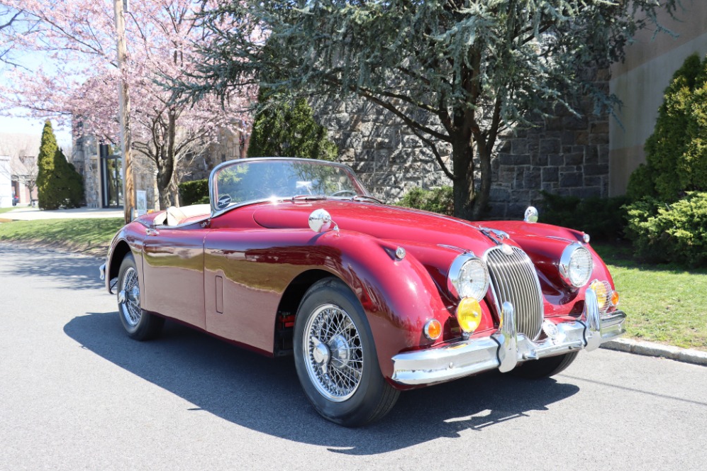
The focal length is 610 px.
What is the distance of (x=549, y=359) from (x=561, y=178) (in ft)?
31.3

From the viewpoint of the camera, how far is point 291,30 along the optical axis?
26.8ft

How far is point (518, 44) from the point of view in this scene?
819cm

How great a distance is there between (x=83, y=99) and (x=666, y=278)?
14674 millimetres

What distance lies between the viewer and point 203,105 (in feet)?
53.4

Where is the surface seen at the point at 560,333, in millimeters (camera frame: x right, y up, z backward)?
(1288, -607, -3796)

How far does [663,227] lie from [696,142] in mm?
1329

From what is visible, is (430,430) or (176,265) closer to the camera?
(430,430)

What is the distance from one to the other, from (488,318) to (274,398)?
1.61 m

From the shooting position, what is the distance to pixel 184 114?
1683cm

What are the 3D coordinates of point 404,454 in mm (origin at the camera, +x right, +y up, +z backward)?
(275, -1180, -3291)

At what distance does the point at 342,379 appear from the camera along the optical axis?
374 cm

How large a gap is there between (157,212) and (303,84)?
3521mm

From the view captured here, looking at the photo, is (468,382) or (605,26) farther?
(605,26)

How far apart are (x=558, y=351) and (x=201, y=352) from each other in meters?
3.16

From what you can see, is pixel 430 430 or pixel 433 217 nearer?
pixel 430 430

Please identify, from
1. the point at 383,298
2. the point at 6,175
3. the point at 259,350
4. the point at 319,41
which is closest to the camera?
the point at 383,298

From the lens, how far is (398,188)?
14594mm

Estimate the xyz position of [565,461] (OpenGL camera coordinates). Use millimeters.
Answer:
(1111, -1183, -3196)

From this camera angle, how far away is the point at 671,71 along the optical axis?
33.8 ft

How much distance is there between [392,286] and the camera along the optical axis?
3373mm

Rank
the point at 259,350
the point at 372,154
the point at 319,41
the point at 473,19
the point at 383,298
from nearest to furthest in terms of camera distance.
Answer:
the point at 383,298, the point at 259,350, the point at 473,19, the point at 319,41, the point at 372,154

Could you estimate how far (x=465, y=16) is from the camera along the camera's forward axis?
859 centimetres
